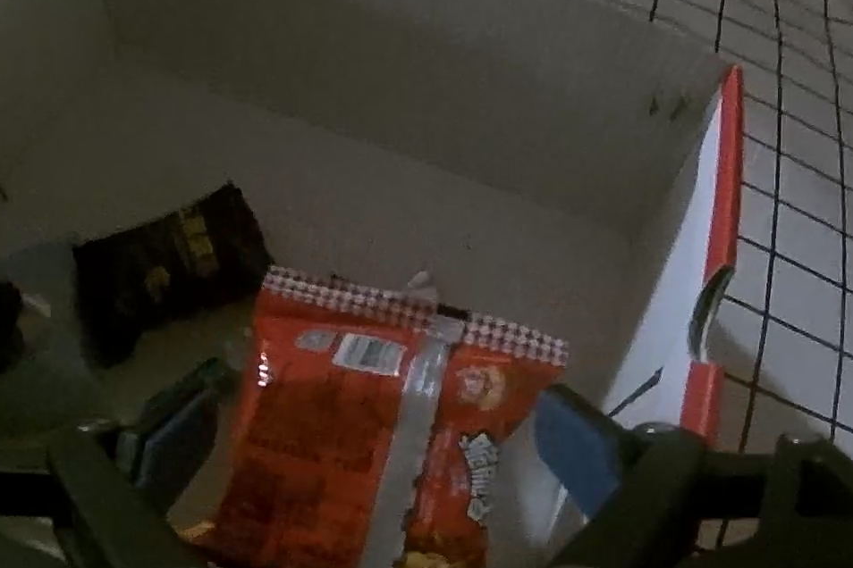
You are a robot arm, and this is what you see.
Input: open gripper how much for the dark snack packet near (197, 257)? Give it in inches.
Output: 1.5 in
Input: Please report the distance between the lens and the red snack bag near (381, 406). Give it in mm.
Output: 183 mm
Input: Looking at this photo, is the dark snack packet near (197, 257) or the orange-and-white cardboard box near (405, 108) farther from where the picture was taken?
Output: The orange-and-white cardboard box
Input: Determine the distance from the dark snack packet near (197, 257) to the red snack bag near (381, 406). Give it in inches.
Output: 3.5 in
